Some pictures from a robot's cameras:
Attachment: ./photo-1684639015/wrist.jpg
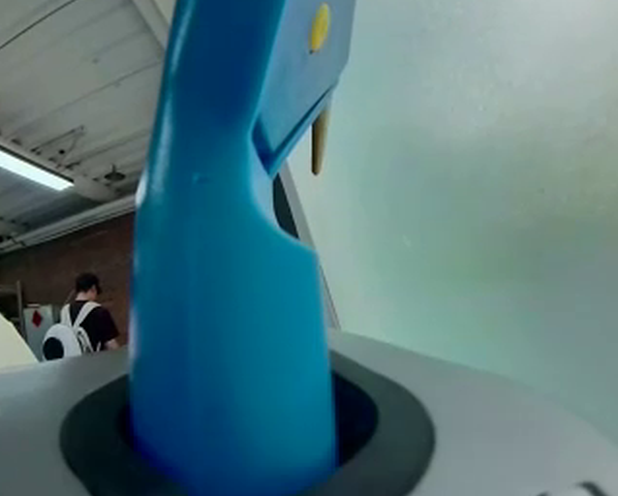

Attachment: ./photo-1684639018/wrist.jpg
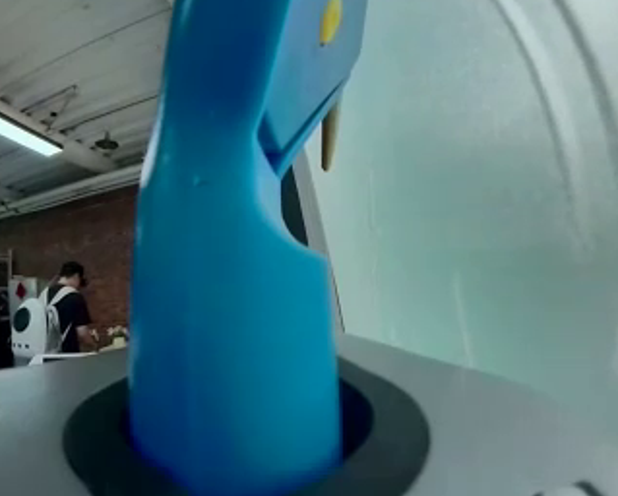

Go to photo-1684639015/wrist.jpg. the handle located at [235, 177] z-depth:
6.0cm
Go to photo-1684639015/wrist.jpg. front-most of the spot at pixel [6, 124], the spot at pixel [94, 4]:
the spot at pixel [94, 4]
